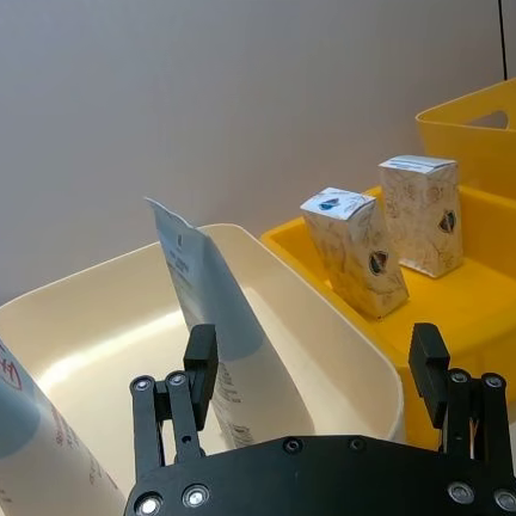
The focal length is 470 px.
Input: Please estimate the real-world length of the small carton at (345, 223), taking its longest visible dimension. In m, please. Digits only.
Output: 0.111
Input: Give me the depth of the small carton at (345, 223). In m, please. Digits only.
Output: 0.340
